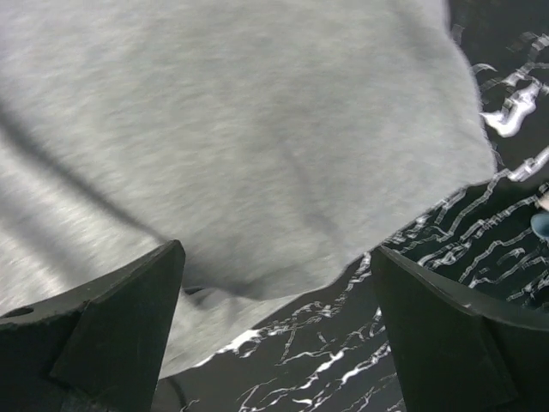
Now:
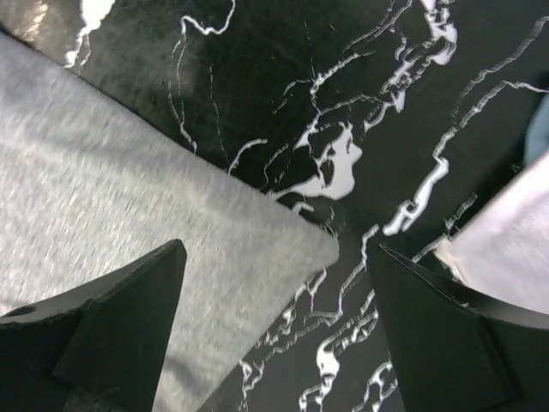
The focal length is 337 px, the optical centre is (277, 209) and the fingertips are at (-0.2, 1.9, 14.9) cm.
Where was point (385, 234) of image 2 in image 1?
[510, 179]
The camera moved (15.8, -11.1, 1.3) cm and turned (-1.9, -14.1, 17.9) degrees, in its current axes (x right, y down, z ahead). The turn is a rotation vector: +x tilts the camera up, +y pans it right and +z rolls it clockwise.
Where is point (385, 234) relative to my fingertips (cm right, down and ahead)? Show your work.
In image 1: (510, 179)
Lens distortion: small
With the camera's turn undone = (510, 179) rotated by (1.9, 14.1, -17.9) degrees = (632, 56)
Parallax in x = 632 - 385 = 247 px
Pixels from centre = 632 - 277 = 355 px
Depth = (focal length * move right - pixels from centre * move ahead) / parallax = (337 * 15.8 - 355 * 1.3) / 247 = (5324.6 - 461.5) / 247 = 4863.1 / 247 = 19.7 cm
Right of the camera = (x - centre x) * depth / focal length = (385 - 277) * 19.7 / 337 = 6.3 cm
Down from the camera = (y - centre y) * depth / focal length = (234 - 209) * 19.7 / 337 = 1.5 cm
From the fingertips = (right, down, depth) - fingertips = (6.3, 1.5, 19.7) - (-0.2, 1.9, 14.9) = (6.5, -0.4, 4.8) cm
Would the fingertips close on that exact spot? no
